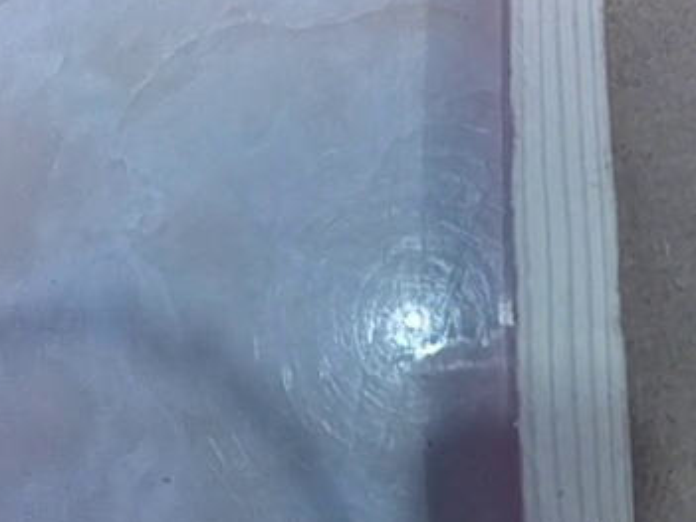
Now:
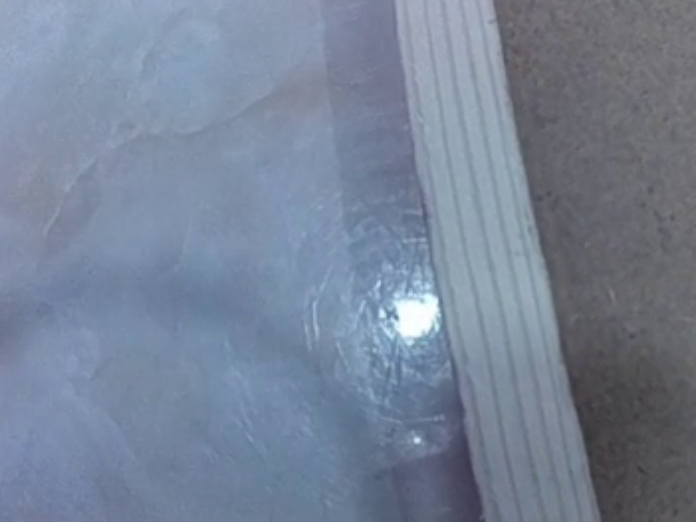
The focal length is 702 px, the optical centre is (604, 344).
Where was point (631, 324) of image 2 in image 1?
[680, 279]
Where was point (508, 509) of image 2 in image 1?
[542, 423]
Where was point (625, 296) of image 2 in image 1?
[678, 252]
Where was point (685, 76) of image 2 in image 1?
out of view
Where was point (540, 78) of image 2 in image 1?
[629, 46]
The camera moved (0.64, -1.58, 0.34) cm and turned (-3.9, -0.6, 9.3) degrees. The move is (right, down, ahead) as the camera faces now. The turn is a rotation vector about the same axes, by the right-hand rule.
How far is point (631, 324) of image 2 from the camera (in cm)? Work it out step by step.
Match in image 1: (680, 279)
Lens distortion: small
Without the rotation = (680, 279) rotated by (3.9, 0.6, -9.3) degrees = (673, 218)
Disparity in y = 218 - 324 = -106 px
Pixels from centre = 218 - 344 = -126 px
Depth = (focal length * move down - pixels from centre * move ahead) / disparity = (702 * (-1.58) - (-126) * 0.34) / (-106) = (-1109.16 - (-42.84)) / (-106) = -1066.32 / (-106) = 10.1 cm
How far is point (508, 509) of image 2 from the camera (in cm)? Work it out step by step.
Match in image 1: (542, 423)
Lens distortion: small
Without the rotation = (542, 423) rotated by (3.9, 0.6, -9.3) degrees = (559, 383)
Disparity in y = 383 - 509 = -126 px
Pixels from centre = 383 - 344 = 39 px
Depth = (focal length * move down - pixels from centre * move ahead) / disparity = (702 * (-1.58) - 39 * 0.34) / (-126) = (-1109.16 - 13.26) / (-126) = -1122.42 / (-126) = 8.9 cm
